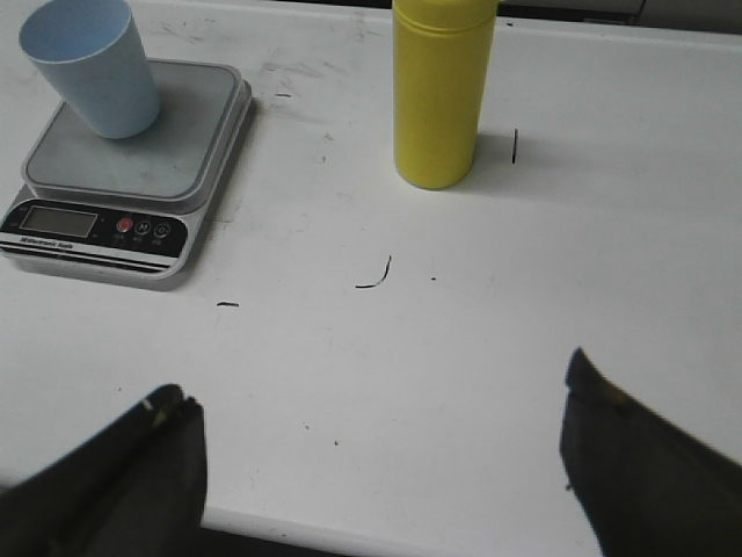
Operator: Checking alignment with the cup at pixel 84,43: does the arm go left or right? Tell me briefly.
Robot: Hmm, left.
